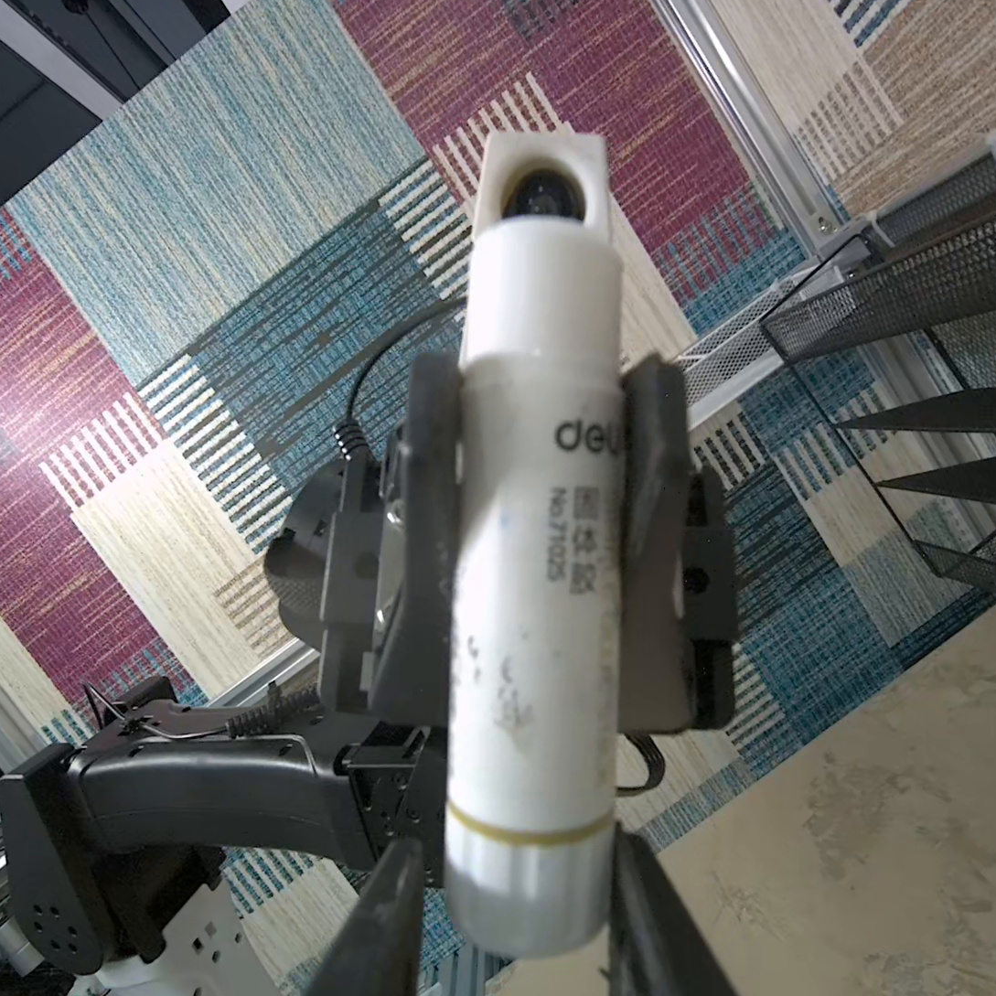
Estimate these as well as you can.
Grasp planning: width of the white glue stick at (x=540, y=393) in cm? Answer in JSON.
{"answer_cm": 2.1}

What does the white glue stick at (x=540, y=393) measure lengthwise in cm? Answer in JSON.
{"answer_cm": 16.3}

